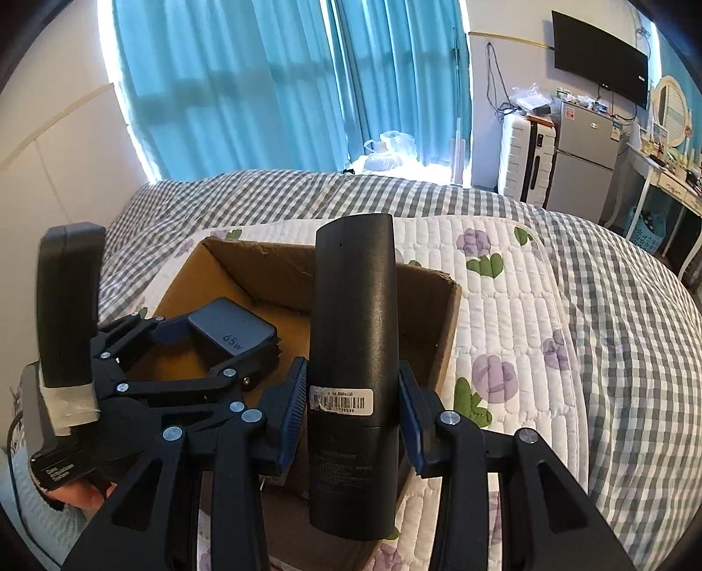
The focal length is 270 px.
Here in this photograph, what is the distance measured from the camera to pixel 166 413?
0.311 feet

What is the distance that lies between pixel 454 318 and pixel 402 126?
2066mm

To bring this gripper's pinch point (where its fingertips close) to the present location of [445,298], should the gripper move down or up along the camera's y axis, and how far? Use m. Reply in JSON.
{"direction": "up", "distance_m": 0.035}

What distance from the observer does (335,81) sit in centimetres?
147.4

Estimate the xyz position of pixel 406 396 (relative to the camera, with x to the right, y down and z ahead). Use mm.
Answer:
(20, 36, 91)

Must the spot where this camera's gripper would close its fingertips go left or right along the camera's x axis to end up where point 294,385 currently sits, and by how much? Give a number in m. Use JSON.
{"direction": "left", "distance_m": 0.022}

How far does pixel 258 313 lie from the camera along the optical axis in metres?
0.29

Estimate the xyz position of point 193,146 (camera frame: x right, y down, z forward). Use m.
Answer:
(-0.674, -0.635, 0.888)

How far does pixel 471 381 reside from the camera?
0.21 m

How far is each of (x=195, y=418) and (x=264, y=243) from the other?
0.14m

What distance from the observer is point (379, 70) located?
1.44 meters

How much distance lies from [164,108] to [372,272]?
3.852ft

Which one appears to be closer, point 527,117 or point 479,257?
point 479,257

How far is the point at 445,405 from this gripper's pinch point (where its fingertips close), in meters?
0.12

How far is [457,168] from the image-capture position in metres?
1.74

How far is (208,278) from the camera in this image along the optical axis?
22.9 cm

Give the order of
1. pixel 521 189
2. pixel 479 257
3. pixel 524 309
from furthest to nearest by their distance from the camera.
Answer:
pixel 521 189
pixel 479 257
pixel 524 309

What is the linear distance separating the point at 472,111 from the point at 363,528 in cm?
199.4

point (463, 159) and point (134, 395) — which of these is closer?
point (134, 395)

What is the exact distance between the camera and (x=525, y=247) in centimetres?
27.1

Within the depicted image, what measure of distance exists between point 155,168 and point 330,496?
3.572 feet

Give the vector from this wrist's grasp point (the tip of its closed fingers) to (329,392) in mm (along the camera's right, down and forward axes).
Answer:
(-9, 0, -33)

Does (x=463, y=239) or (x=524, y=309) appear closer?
(x=524, y=309)

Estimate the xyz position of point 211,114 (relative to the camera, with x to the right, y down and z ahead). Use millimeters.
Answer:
(-613, -796, 877)

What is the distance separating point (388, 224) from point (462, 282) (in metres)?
0.19

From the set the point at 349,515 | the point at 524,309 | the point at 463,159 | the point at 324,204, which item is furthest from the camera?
the point at 463,159

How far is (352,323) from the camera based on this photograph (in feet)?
0.33
